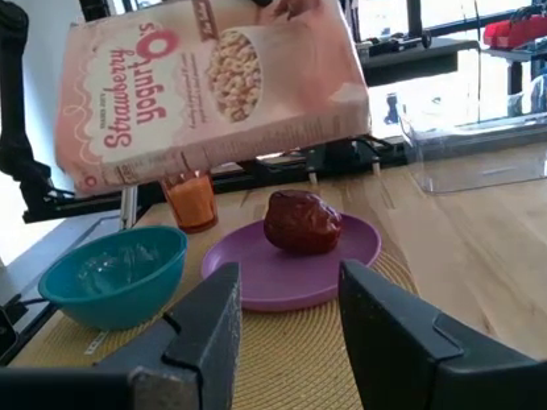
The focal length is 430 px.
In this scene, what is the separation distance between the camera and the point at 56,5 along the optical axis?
292.2 cm

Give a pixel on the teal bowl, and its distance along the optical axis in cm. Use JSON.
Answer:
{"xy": [114, 274], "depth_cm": 48.4}

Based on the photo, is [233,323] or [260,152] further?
[260,152]

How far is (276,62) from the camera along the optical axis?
37.7 centimetres

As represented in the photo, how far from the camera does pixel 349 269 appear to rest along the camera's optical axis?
10.1 cm

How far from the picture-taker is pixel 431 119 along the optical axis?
2.100ft

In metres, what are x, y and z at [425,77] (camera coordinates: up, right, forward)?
(0.301, 0.354, 1.027)

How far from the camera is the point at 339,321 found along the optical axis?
38.1 cm

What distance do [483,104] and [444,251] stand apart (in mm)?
373

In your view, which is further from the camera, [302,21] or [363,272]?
[302,21]

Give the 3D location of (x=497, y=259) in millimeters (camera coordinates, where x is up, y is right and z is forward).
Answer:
(-54, 222, 437)

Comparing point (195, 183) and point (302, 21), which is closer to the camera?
point (302, 21)

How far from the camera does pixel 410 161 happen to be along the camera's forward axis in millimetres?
699

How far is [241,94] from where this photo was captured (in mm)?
368

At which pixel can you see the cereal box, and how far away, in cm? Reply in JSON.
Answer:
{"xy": [215, 79], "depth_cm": 38.3}

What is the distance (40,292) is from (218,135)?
8.97 inches

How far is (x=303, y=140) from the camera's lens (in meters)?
0.35

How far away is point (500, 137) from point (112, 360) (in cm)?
63.0

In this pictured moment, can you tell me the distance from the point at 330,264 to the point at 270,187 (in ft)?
1.07
